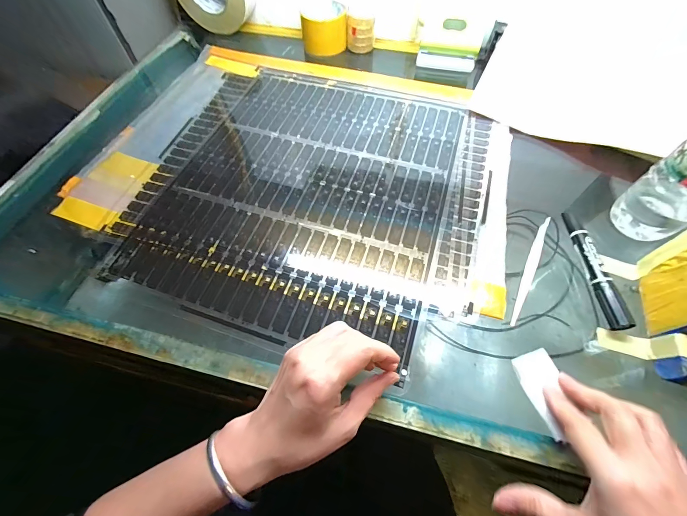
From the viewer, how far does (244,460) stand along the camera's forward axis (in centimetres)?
20.9

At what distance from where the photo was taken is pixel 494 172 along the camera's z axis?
39.7cm

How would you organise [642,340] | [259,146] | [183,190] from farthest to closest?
[259,146] → [183,190] → [642,340]

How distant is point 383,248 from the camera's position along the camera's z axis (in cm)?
33.9

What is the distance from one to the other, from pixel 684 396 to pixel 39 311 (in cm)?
81.0

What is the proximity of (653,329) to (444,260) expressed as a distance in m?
0.201

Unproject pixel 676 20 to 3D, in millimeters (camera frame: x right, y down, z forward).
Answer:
(556, -396, 504)

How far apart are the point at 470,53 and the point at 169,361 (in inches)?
24.75

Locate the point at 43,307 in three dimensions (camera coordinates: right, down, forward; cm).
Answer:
(-31.7, 5.2, 31.9)

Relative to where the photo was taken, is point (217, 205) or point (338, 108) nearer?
point (217, 205)

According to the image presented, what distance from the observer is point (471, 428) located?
260 millimetres

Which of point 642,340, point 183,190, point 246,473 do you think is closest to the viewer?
point 246,473

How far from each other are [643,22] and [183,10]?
0.845 m

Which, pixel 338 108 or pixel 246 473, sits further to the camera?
pixel 338 108

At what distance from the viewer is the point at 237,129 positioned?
44.5 centimetres

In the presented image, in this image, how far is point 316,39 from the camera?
0.542m

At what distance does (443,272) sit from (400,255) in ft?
0.162

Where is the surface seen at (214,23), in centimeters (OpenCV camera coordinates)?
(-25.0, -45.4, 58.4)

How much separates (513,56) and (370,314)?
492mm

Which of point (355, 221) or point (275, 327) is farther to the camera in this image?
point (355, 221)

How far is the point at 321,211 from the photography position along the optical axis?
367 millimetres

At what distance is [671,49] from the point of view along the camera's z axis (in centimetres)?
44.6

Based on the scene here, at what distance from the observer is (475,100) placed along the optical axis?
1.509 feet
